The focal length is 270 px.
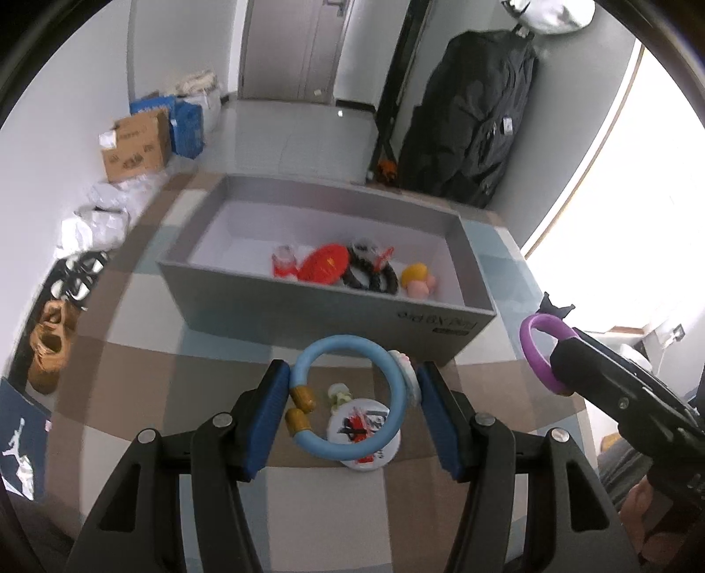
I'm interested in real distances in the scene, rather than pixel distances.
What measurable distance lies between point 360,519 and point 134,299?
21.3cm

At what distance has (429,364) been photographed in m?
0.107

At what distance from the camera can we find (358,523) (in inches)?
4.34

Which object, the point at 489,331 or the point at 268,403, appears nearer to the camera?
the point at 268,403

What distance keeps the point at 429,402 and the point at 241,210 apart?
0.189m

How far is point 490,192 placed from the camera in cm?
44.5

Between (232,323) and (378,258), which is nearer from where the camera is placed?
(232,323)

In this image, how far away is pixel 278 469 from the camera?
0.122 meters

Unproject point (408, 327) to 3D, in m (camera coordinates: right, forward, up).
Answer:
(0.030, 0.144, -0.014)

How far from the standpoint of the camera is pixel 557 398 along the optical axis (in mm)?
178

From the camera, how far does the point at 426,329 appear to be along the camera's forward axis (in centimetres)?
14.5

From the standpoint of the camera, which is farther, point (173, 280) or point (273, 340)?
point (273, 340)

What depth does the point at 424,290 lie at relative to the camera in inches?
7.81

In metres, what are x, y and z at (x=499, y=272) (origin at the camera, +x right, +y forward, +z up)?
(0.160, 0.261, 0.031)

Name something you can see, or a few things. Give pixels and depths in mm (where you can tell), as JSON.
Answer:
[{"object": "round white badge", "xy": [364, 424], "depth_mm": 142}, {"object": "blue bracelet", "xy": [353, 399]}, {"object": "grey box", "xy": [335, 309], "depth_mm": 133}]

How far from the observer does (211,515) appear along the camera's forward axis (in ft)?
0.129

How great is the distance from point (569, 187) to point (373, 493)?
1.537 feet

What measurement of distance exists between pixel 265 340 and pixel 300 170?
3.792 feet
